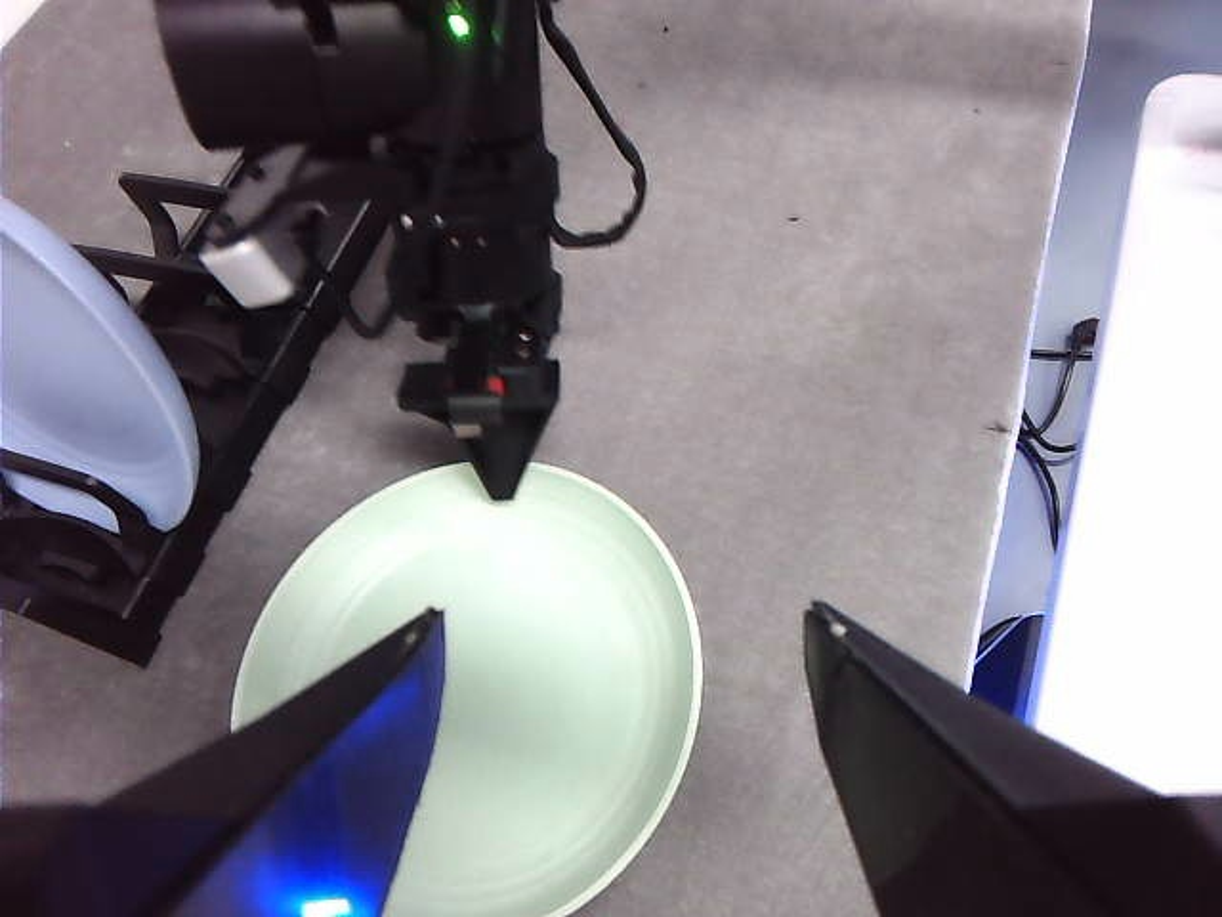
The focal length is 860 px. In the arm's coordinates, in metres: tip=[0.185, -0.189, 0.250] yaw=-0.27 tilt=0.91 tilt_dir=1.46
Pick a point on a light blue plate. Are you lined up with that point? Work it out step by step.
Light blue plate: at (77, 383)
Going straight down, the gripper lands at: (759, 844)
Gap right in the picture ≈ -0.289 m
Gap up in the picture ≈ 0.194 m
Picture right, in the arm's axes = (cos(yaw), sin(yaw)) = (cos(-0.27), sin(-0.27)) = (0.964, -0.267)
Picture up, in the arm's axes = (-sin(yaw), cos(yaw)) = (0.267, 0.964)
Move = gap right * picture right + gap up * picture up = -0.289 * (0.964, -0.267) + 0.194 * (0.267, 0.964) = (-0.227, 0.264) m
Goal = tip + move = (0.185, -0.189) + (-0.227, 0.264) = (-0.042, 0.075) m
Distance to move = sqrt((-0.227)^2 + 0.264^2) = 0.348 m
Lined up (within 0.02 m)? 0.348 >= 0.02, so no
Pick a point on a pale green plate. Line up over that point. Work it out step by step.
Pale green plate: at (478, 688)
Going straight down, the gripper lands at: (759, 844)
Gap right in the picture ≈ -0.118 m
Gap up in the picture ≈ 0.066 m
Picture right, in the arm's axes = (cos(yaw), sin(yaw)) = (cos(-0.27), sin(-0.27)) = (0.964, -0.267)
Picture up, in the arm's axes = (-sin(yaw), cos(yaw)) = (0.267, 0.964)
Move = gap right * picture right + gap up * picture up = -0.118 * (0.964, -0.267) + 0.066 * (0.267, 0.964) = (-0.096, 0.095) m
Goal = tip + move = (0.185, -0.189) + (-0.096, 0.095) = (0.089, -0.094) m
Distance to move = sqrt((-0.096)^2 + 0.095^2) = 0.135 m
Lined up before the move (within 0.02 m)? 0.135 >= 0.02, so no
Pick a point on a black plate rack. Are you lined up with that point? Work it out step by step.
Black plate rack: at (113, 554)
Going straight down, the gripper lands at: (759, 844)
Gap right in the picture ≈ -0.298 m
Gap up in the picture ≈ 0.134 m
Picture right, in the arm's axes = (cos(yaw), sin(yaw)) = (cos(-0.27), sin(-0.27)) = (0.964, -0.267)
Picture up, in the arm's axes = (-sin(yaw), cos(yaw)) = (0.267, 0.964)
Move = gap right * picture right + gap up * picture up = -0.298 * (0.964, -0.267) + 0.134 * (0.267, 0.964) = (-0.251, 0.209) m
Goal = tip + move = (0.185, -0.189) + (-0.251, 0.209) = (-0.066, 0.020) m
Distance to move = sqrt((-0.251)^2 + 0.209^2) = 0.327 m
Lined up (within 0.02 m)? 0.327 >= 0.02, so no
